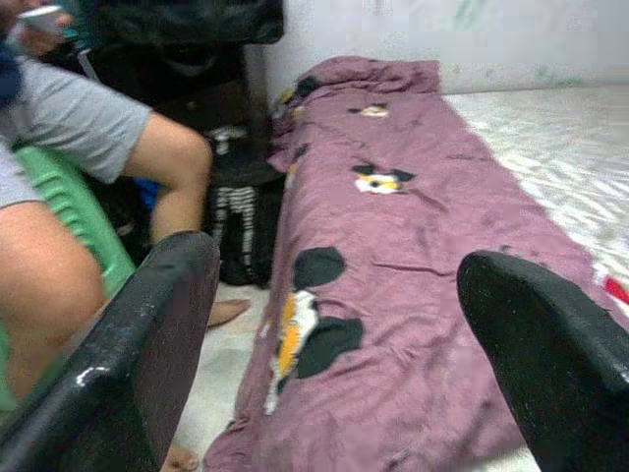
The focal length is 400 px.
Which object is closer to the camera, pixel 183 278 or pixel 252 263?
pixel 183 278

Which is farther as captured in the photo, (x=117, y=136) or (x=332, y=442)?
(x=117, y=136)

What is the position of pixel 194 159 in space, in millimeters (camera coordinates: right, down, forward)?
(-268, -162, 875)

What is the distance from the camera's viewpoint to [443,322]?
0.440m

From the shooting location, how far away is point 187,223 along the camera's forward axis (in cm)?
90.9

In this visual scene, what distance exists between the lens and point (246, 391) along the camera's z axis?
87.2cm

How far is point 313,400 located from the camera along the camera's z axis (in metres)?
0.401

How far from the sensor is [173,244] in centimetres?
9.0

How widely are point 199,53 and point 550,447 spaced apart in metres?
1.098

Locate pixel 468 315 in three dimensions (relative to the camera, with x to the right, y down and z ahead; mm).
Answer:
(38, 20, 100)

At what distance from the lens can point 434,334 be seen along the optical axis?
428 mm

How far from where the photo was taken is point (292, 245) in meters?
0.708

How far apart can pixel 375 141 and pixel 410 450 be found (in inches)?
31.16

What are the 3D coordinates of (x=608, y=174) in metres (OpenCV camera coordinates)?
(0.602, -0.122, 0.824)

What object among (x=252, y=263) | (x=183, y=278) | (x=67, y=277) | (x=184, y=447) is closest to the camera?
(x=183, y=278)

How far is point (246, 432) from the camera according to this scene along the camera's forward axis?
0.782m

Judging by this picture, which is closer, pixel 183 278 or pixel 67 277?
pixel 183 278

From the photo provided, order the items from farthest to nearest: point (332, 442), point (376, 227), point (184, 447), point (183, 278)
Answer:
point (184, 447)
point (376, 227)
point (332, 442)
point (183, 278)

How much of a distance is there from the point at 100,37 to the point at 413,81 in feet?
3.021

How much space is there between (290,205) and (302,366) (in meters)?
0.468

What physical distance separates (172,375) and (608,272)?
0.658m

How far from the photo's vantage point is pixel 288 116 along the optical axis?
1.392m

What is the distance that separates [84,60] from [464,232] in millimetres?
959
